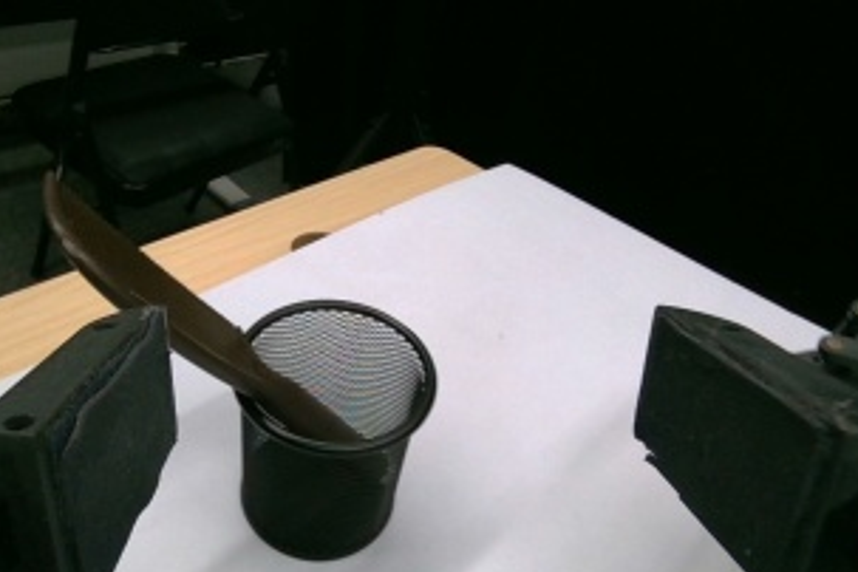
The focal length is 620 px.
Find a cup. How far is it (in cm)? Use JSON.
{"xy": [321, 485], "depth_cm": 26.5}
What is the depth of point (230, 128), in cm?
110.2
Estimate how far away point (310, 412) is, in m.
0.27
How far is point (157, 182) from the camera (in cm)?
100.7
